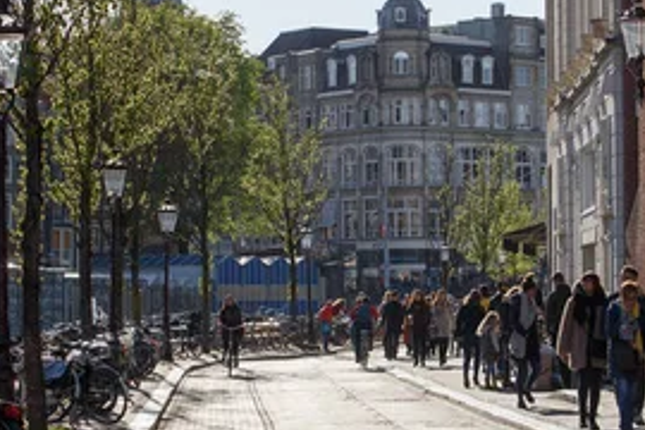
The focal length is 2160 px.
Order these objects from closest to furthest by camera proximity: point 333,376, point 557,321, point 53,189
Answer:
point 557,321 → point 53,189 → point 333,376

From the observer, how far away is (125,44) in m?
34.9

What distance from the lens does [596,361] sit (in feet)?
82.4

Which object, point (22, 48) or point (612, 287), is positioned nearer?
point (22, 48)

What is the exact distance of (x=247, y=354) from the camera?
68814 millimetres

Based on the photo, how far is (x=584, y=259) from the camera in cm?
5098

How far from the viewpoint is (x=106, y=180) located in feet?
125

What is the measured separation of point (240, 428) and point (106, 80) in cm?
744

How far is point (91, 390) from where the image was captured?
27795mm

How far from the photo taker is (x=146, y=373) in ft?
142

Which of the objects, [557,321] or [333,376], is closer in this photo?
[557,321]

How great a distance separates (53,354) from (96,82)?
22.7 ft

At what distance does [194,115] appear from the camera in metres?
61.8

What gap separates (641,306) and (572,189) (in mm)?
29264

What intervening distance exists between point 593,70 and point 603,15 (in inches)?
78.9

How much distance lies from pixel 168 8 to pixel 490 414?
132 ft

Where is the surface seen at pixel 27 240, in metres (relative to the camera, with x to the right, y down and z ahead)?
(-3.41, 0.29, 25.10)

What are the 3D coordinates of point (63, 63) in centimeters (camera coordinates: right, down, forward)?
(-352, -206, 2956)

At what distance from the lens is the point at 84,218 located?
120 ft

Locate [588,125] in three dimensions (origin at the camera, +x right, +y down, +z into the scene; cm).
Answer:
(598, -201, 4827)

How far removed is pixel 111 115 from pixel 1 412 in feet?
76.3

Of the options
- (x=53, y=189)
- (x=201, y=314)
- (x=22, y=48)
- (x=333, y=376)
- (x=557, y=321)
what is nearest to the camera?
(x=22, y=48)

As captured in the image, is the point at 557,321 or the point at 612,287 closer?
the point at 557,321
